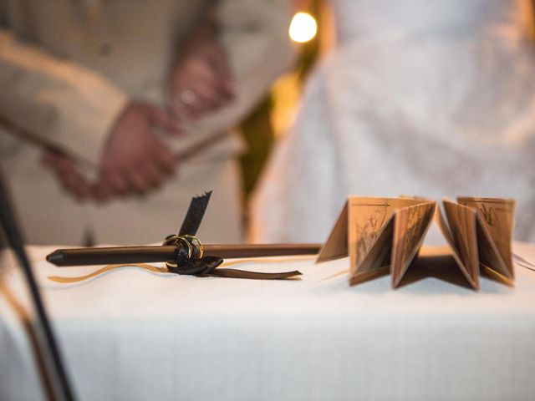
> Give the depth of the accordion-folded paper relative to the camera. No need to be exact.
About 0.54 m.
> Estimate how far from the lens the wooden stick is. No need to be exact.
About 0.57 m.
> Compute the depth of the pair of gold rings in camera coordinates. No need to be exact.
About 0.57 m.
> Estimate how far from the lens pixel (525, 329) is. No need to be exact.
About 0.52 m.
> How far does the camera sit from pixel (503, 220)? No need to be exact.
About 0.54 m.
